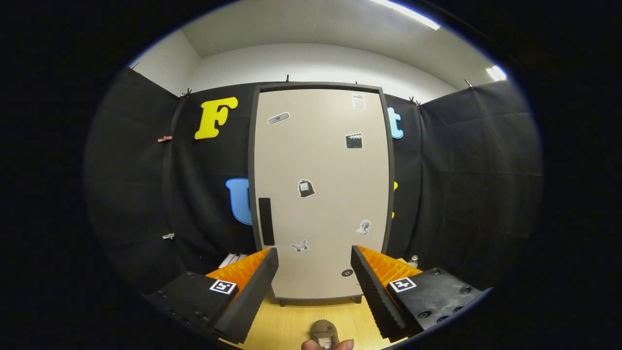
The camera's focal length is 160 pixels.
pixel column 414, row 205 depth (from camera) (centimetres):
105.6
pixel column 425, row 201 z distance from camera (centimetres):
96.0
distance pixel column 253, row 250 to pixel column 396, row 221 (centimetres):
102.9
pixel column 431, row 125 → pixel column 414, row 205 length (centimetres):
71.7
